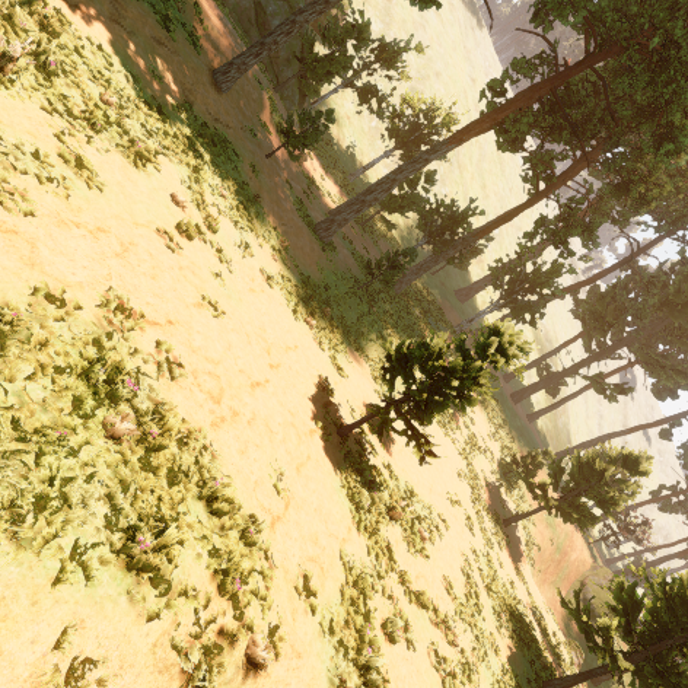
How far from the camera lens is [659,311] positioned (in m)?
37.6

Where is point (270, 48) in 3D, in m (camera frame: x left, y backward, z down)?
(2.83, -17.45, -11.41)

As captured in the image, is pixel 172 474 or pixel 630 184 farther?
pixel 630 184

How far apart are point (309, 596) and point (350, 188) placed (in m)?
31.7

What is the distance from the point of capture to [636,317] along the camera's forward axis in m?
35.8

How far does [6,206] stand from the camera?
6877 mm

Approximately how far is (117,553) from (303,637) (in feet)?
14.0

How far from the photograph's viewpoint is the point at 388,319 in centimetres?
2656

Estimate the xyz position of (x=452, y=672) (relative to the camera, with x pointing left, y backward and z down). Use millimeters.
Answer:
(-2907, -12883, 8735)

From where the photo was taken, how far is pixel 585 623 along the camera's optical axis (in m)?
18.1

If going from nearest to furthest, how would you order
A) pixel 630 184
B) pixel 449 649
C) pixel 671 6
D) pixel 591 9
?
pixel 449 649 → pixel 591 9 → pixel 671 6 → pixel 630 184

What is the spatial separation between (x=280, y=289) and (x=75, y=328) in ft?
33.7

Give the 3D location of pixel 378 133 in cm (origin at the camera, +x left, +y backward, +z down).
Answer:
(-327, -4346, -2017)

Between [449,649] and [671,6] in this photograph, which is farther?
[671,6]

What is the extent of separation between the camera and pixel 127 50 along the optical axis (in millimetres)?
13100

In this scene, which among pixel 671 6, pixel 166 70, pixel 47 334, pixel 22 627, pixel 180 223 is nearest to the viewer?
pixel 22 627

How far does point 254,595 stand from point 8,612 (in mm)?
3568

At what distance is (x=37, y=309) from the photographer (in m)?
6.22

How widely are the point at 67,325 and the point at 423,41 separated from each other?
200ft

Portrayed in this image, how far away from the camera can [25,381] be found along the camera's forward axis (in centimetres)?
555

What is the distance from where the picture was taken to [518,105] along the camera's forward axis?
69.2 ft

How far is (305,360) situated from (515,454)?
23026mm

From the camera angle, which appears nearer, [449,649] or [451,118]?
[449,649]
